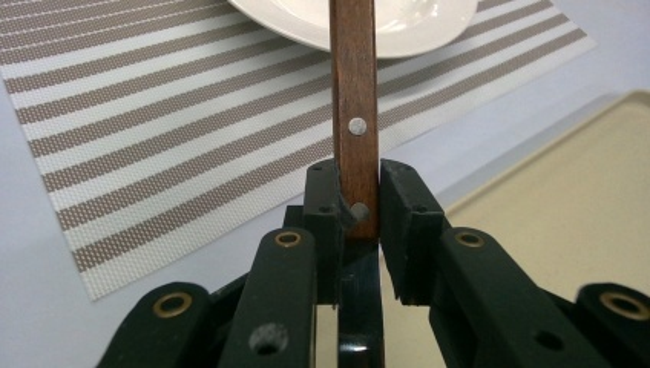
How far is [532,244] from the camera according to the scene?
204 millimetres

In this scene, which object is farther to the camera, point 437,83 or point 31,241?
point 437,83

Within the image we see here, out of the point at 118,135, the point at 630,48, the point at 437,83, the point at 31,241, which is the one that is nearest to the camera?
the point at 31,241

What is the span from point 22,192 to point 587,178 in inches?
13.66

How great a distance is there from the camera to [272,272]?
61 mm

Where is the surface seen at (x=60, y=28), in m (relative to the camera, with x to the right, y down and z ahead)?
(-0.168, -0.099, 0.210)

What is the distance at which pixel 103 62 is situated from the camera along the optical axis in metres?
0.20

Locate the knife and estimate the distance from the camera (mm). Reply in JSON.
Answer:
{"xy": [353, 92], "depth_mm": 99}

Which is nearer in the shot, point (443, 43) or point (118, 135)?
point (118, 135)

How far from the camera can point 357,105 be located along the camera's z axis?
0.10 metres

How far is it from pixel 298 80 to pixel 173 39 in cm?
8.8

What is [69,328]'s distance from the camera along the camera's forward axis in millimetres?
142

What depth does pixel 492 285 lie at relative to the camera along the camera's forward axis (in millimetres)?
58

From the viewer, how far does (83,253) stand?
156 mm

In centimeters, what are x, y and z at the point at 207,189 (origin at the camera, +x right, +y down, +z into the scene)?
(-6.4, 0.3, 18.1)

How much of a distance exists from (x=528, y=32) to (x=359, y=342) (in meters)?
0.34

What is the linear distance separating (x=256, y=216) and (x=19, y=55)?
172 millimetres

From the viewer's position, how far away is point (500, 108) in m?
0.26
